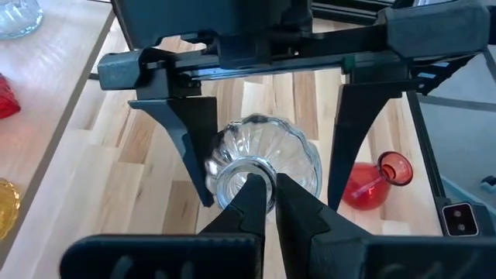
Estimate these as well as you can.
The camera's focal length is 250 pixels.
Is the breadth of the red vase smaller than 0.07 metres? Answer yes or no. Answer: yes
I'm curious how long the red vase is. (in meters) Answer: 0.099 metres
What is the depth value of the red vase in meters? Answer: 0.323 metres
